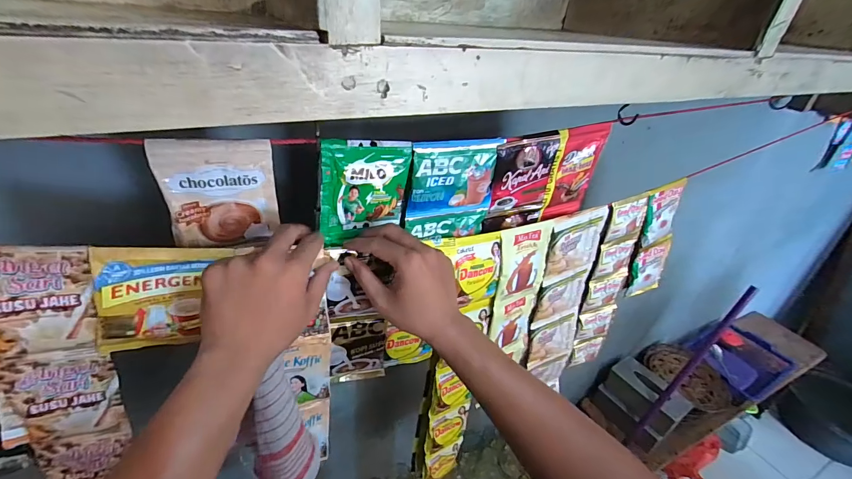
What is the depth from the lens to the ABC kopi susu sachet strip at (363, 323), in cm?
45.9
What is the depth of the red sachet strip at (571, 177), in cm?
50.9
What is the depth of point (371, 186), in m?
0.387
